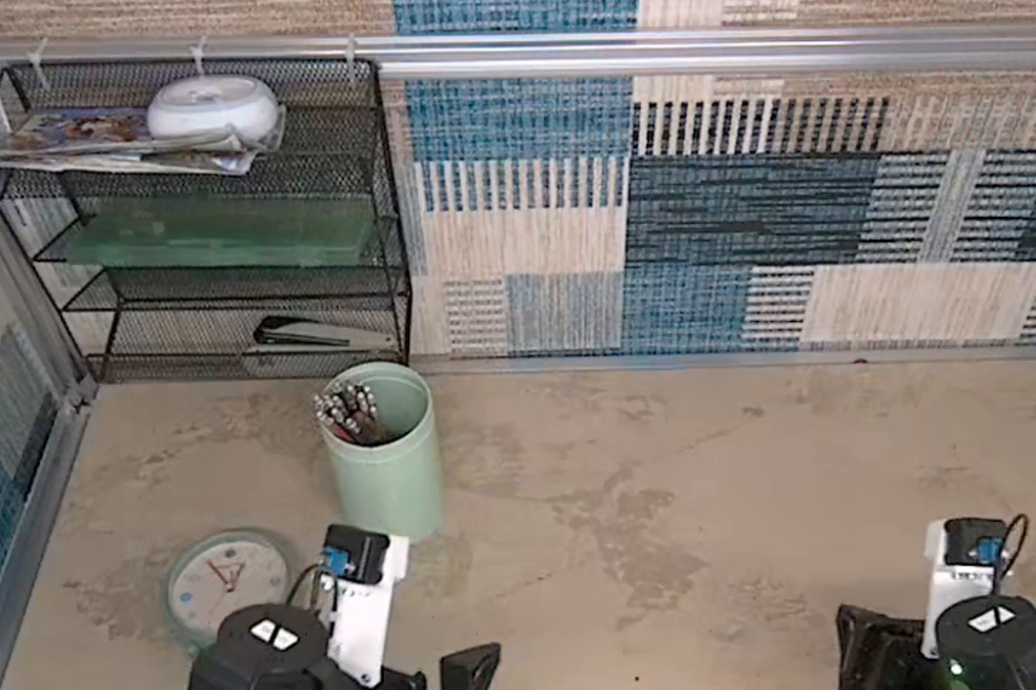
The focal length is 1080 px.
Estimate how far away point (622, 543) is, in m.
1.078
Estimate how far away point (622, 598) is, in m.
1.037
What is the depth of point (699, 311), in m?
1.227
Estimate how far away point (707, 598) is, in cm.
104.0
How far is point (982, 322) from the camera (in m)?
1.248
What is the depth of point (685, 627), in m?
1.016
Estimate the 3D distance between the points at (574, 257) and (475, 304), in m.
0.126
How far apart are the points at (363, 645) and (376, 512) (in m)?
0.428
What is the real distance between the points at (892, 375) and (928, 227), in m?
0.170
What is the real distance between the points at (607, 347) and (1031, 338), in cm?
49.5
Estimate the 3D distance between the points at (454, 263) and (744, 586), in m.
0.461
